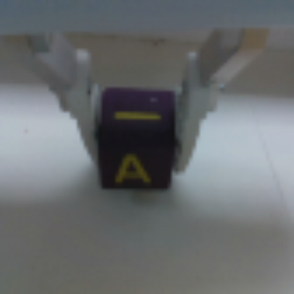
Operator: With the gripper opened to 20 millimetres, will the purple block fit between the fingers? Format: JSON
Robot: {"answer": false}
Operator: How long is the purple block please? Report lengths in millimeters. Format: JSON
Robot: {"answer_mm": 52}
